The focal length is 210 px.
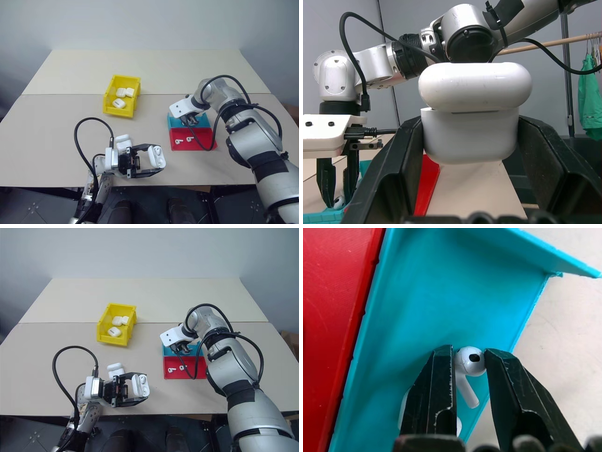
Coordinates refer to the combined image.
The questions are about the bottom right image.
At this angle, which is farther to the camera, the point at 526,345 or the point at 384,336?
the point at 526,345

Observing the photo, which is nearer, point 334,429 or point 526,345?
point 334,429

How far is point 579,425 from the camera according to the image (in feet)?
0.484

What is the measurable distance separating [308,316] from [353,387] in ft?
0.110

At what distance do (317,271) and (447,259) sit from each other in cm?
5.0

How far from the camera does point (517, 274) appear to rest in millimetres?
101

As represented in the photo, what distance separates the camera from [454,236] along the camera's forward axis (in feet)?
0.287

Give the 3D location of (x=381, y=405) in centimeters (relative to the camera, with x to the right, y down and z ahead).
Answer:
(-3.4, 3.2, 10.3)

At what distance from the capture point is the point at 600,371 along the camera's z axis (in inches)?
5.28

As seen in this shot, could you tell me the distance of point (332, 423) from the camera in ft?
0.283

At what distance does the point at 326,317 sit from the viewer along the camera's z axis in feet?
0.281

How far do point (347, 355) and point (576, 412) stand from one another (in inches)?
5.71

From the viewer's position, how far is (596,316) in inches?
4.72

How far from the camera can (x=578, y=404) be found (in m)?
0.140

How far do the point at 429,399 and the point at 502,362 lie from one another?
0.102 ft

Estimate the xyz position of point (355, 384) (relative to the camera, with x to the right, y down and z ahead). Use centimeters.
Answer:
(-3.8, 1.7, 8.4)

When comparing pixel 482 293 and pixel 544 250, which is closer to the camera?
pixel 544 250
